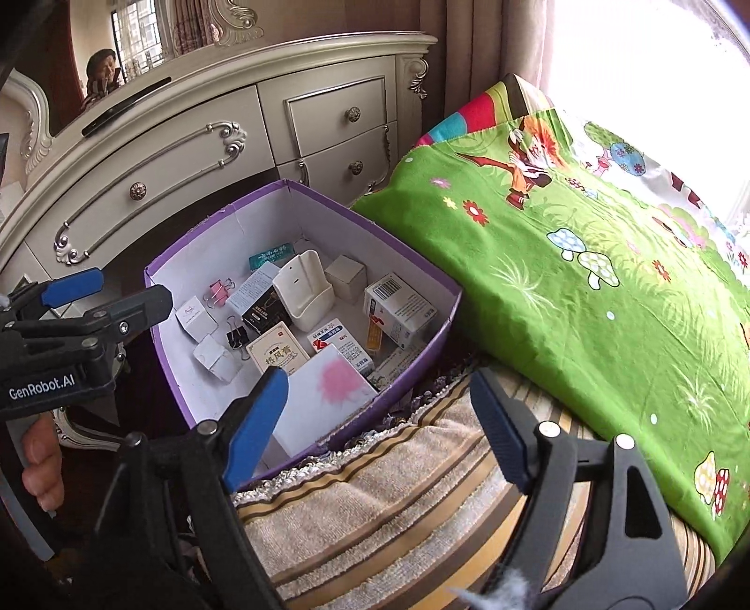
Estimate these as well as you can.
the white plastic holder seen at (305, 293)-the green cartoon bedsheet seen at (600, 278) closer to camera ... green cartoon bedsheet
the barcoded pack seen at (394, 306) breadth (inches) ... 3
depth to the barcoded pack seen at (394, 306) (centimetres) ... 28
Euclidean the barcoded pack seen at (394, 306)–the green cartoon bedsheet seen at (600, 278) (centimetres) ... 23
